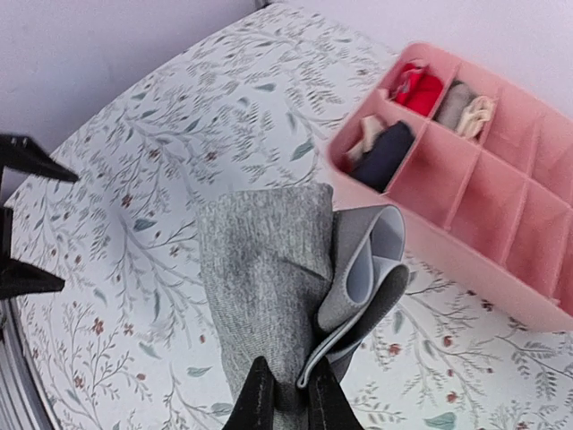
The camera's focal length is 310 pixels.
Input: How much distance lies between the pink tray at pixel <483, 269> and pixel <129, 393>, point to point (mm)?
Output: 360 mm
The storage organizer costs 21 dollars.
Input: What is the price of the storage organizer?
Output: 21 dollars
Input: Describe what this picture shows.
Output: Black gripper fingers are at a folded grey fabric item above a floral cloth, with a pink divided organizer holding a few rolled fabric items nearby and another pair of dark gripper tips at the left edge.
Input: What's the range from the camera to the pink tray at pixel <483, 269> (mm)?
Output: 207 mm
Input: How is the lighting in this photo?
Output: The scene is brightly and fairly evenly lit.
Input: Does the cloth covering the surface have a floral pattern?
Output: Yes, it is printed with small flowers and leaves.
